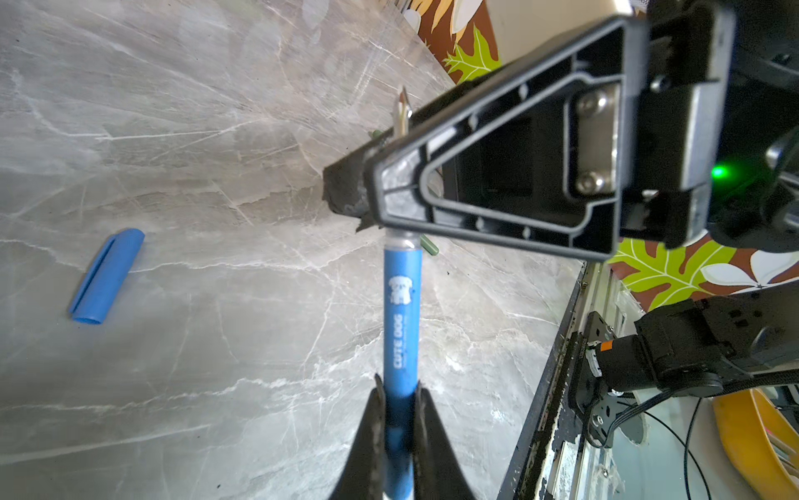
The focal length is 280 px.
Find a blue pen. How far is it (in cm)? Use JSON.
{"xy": [403, 243], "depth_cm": 8.2}
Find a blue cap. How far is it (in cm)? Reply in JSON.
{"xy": [95, 296], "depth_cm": 16.1}
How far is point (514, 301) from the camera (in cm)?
38.8
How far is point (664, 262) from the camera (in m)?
0.559
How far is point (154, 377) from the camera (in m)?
0.167
